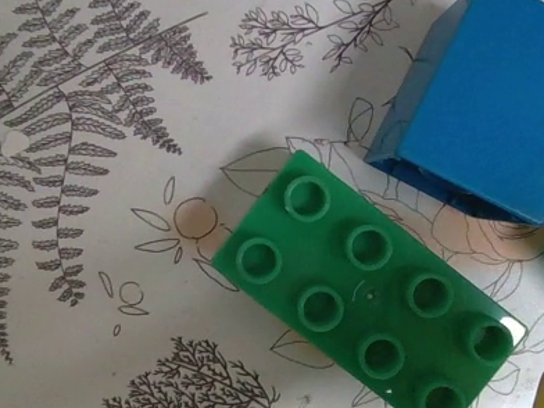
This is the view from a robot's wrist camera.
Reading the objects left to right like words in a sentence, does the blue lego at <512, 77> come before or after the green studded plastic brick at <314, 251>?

after

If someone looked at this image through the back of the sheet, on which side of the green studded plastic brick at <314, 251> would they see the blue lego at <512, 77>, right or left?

left

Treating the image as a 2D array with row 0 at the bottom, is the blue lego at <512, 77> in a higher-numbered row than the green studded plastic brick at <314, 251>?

yes

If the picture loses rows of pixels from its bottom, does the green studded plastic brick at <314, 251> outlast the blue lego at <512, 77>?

no

